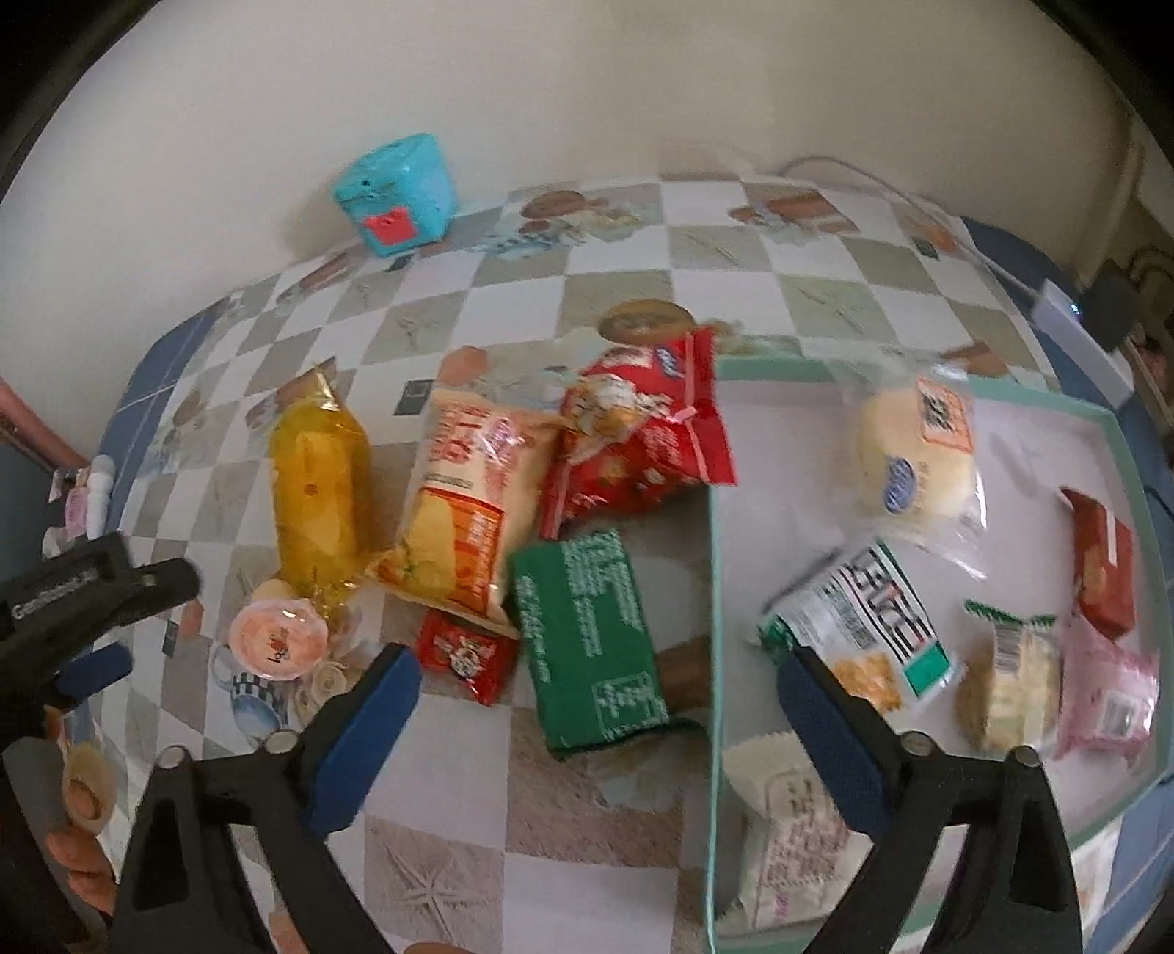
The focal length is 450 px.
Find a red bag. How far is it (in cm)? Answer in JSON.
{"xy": [643, 441], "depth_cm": 14.4}
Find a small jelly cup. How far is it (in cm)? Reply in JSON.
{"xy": [277, 637], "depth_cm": 15.8}
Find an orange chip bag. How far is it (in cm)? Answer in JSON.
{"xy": [463, 507], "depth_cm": 15.6}
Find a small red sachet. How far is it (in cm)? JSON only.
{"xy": [463, 654], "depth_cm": 15.6}
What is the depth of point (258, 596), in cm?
16.6
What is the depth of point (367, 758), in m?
0.075
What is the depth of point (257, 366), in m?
0.286
